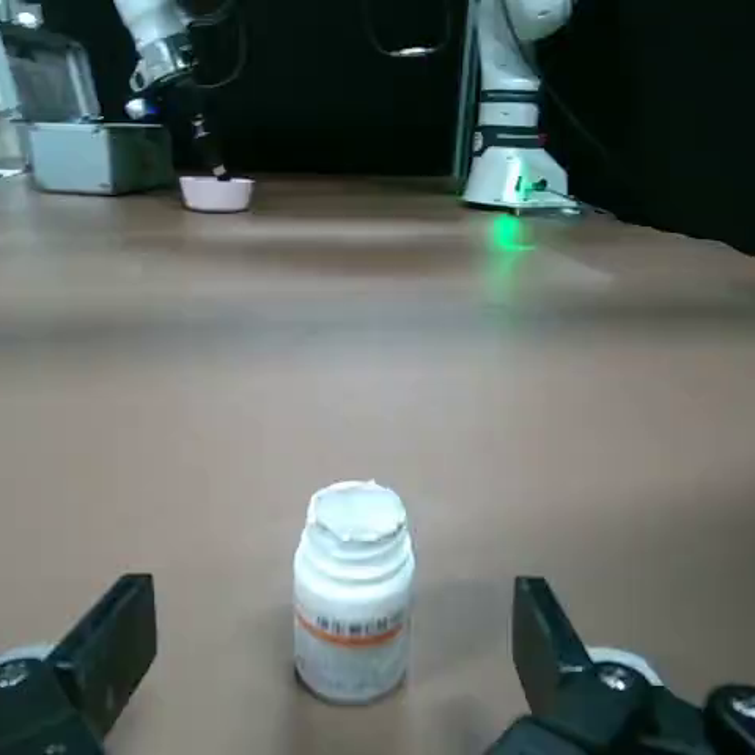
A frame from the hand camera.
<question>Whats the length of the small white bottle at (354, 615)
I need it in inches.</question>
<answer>Roughly 2.5 inches.</answer>
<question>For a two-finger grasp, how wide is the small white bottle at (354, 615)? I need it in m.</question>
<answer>Looks like 0.032 meters.</answer>
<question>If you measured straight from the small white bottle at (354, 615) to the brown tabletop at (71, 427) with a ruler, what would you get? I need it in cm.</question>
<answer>Best guess: 21.8 centimeters.</answer>
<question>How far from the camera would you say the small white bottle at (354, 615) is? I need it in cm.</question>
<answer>The small white bottle at (354, 615) sits about 15.8 centimeters away.</answer>
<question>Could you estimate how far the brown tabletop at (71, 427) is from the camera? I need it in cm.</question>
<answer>Roughly 31.2 centimeters.</answer>
